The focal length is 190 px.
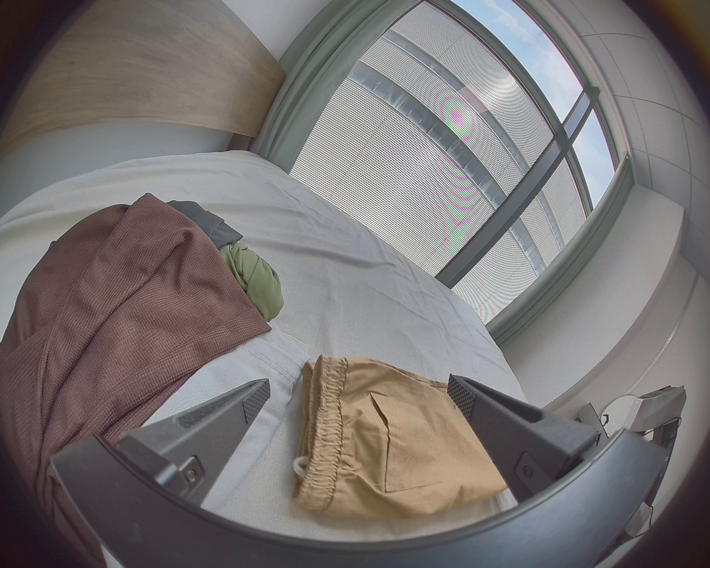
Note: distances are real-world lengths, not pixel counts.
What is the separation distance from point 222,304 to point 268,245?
21.6 cm

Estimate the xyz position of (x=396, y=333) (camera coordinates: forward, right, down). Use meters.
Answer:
(0.437, 0.095, 0.113)

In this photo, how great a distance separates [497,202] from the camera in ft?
3.814

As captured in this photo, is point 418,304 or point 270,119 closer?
point 418,304

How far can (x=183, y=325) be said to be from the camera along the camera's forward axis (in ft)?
0.458

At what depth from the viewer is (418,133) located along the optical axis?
3.015 feet

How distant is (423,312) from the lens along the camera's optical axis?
64.2 cm

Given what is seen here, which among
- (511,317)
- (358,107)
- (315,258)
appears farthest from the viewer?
(511,317)

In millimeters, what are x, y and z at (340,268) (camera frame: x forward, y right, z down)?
(496, -40, -44)

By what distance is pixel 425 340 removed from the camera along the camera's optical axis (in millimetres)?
503

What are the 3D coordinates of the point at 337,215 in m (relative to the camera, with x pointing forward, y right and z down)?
(0.896, -0.087, -0.337)

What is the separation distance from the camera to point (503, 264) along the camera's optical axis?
1.323 meters

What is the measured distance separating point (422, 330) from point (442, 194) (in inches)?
39.63

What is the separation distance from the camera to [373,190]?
1098 millimetres

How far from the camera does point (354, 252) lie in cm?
64.2

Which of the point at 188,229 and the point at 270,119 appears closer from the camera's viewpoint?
the point at 188,229

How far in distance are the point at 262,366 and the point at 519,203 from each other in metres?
1.680

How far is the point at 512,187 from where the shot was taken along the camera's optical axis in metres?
1.097

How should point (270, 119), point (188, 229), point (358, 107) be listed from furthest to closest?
point (358, 107) → point (270, 119) → point (188, 229)

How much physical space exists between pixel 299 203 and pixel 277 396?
0.676 metres

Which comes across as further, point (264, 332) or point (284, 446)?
point (264, 332)

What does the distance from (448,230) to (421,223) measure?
218 millimetres

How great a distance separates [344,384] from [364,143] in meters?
1.190
